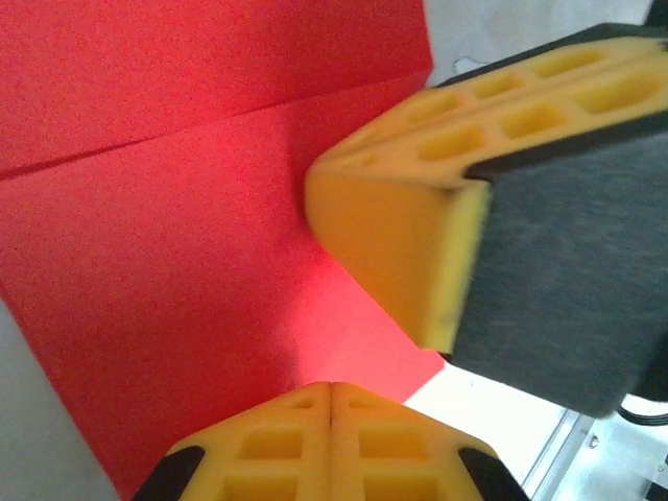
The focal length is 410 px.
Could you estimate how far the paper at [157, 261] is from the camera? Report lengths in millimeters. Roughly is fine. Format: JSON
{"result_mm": 71}
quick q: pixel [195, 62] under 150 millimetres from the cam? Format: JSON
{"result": true}
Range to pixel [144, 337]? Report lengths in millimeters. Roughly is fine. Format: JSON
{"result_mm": 72}
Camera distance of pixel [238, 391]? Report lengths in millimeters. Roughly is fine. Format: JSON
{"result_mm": 88}
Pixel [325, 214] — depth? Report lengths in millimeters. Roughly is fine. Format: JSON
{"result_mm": 80}
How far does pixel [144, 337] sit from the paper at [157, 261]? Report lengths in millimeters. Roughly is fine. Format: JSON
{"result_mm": 14}
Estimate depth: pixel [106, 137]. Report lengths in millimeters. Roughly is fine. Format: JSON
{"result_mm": 62}
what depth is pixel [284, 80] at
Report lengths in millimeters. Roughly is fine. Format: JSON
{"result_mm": 78}
